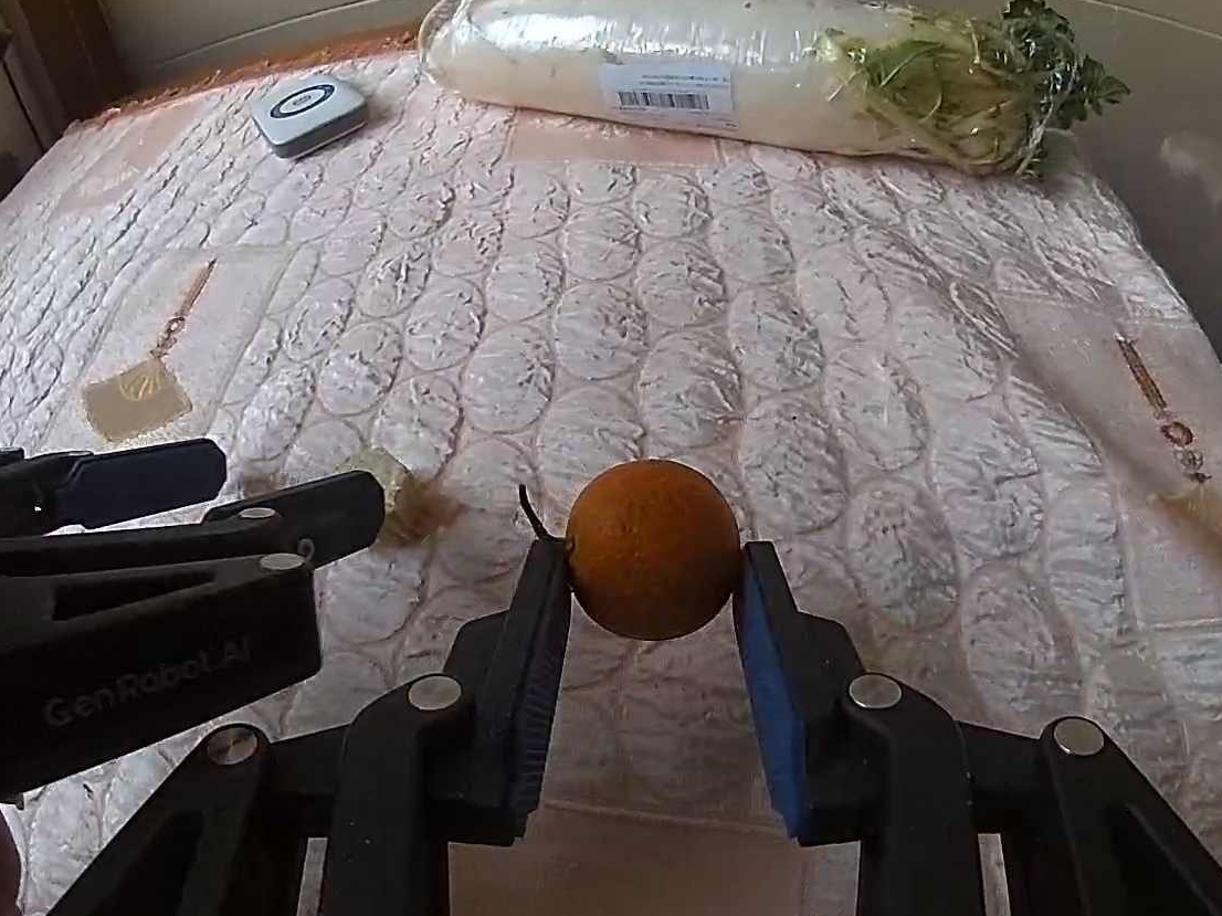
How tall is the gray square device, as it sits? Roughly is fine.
2 centimetres

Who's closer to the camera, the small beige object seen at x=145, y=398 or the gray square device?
the small beige object

